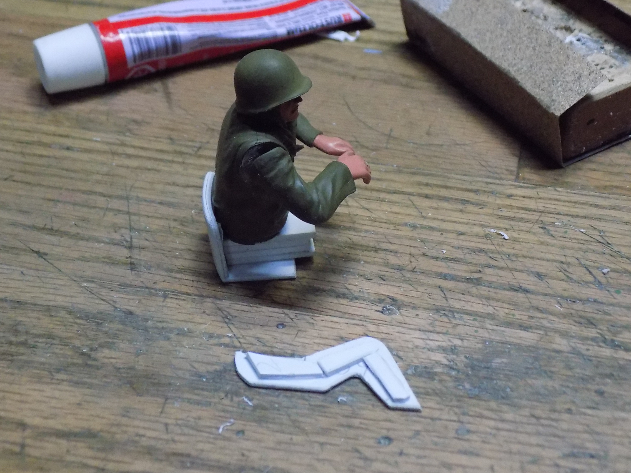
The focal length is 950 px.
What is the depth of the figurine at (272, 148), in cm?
22.6
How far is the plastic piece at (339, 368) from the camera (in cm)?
21.5
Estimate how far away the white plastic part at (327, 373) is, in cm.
21.5
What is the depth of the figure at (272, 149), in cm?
22.6
